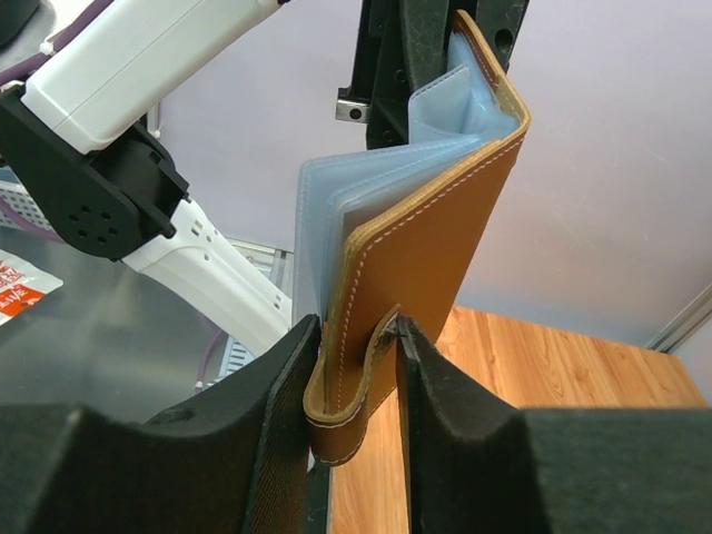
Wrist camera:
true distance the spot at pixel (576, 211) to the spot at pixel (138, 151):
649 millimetres.
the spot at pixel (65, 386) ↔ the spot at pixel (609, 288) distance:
859 millimetres.
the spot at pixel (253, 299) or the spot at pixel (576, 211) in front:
The spot at pixel (253, 299).
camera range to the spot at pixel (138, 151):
378 millimetres.
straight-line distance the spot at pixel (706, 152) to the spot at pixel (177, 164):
787 millimetres.
